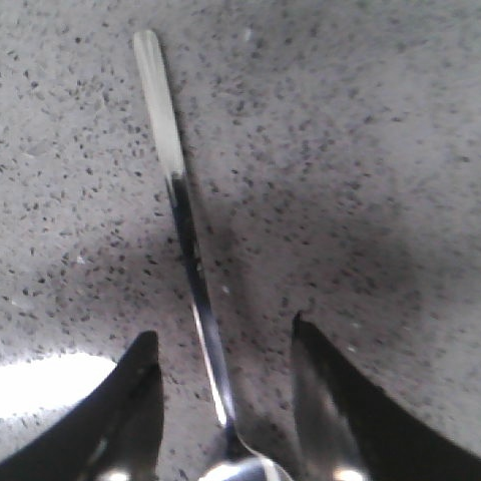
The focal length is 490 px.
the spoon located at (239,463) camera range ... 0.17 meters
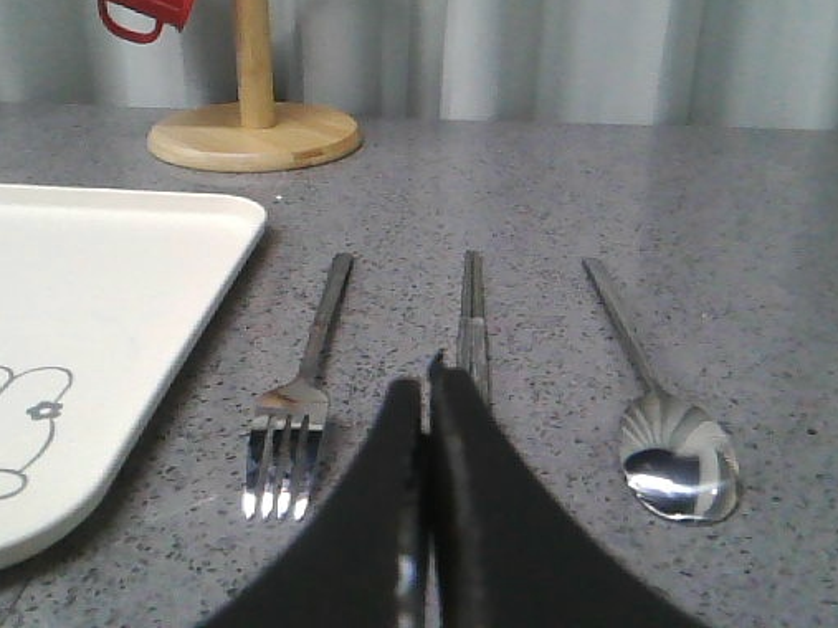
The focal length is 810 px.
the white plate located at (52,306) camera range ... 0.35 meters
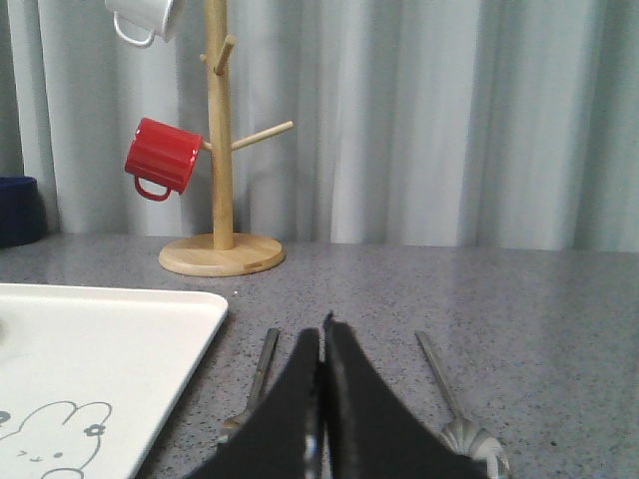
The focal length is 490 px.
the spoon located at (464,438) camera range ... 0.29 meters
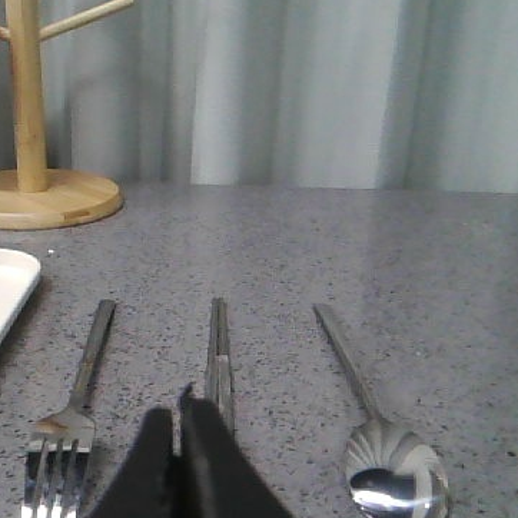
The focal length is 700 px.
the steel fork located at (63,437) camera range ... 0.26 meters
